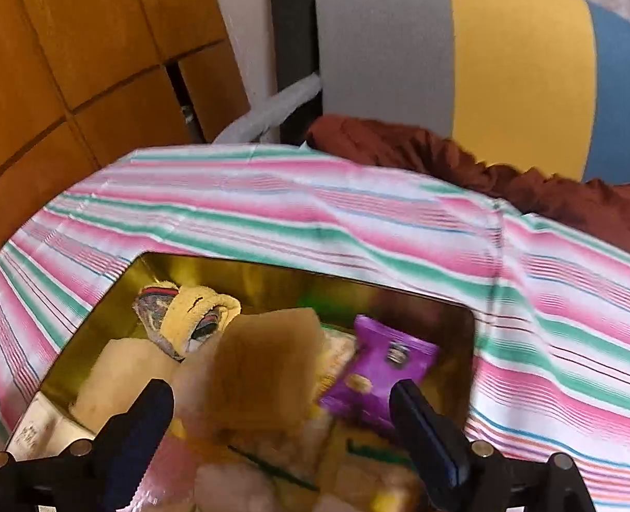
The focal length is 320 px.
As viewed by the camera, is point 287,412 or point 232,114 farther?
point 232,114

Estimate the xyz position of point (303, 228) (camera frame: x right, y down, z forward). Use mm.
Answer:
(-12, -28, 314)

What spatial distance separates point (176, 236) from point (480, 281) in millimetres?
323

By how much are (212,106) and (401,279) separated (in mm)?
1146

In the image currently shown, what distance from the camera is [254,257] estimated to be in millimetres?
301

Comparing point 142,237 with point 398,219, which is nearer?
point 398,219

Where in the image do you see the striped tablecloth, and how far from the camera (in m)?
(546, 346), 0.184 m

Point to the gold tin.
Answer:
(90, 346)

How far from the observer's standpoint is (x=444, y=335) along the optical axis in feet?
0.596

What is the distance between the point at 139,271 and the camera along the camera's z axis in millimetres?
258

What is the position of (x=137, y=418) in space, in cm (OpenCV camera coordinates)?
(-5.1, 4.7, 7.3)

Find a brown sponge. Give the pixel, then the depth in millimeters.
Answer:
(261,377), 157 millimeters

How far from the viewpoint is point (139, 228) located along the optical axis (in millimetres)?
384

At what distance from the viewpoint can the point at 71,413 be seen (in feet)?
0.506

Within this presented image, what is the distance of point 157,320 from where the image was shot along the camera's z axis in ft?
0.684

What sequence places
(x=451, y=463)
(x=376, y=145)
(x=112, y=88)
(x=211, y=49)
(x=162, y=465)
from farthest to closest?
1. (x=211, y=49)
2. (x=112, y=88)
3. (x=376, y=145)
4. (x=162, y=465)
5. (x=451, y=463)

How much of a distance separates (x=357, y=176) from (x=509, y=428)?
0.293m

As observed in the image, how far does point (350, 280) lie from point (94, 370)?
188mm

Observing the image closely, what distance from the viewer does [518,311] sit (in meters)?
0.201

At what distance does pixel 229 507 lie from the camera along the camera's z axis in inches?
4.63
